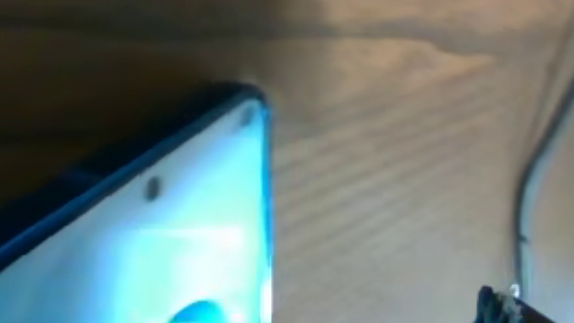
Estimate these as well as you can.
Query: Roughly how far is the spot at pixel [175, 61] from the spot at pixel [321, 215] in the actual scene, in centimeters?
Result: It's about 5.9 centimeters.
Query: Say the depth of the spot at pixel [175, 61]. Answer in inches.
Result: Roughly 3.9 inches.
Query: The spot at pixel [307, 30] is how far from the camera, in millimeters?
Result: Roughly 120 millimeters from the viewpoint.
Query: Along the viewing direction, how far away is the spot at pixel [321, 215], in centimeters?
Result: The depth is 14.4 centimeters.
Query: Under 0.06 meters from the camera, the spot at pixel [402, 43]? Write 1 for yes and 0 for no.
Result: 0
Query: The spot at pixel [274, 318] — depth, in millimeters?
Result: Roughly 143 millimeters from the viewpoint.
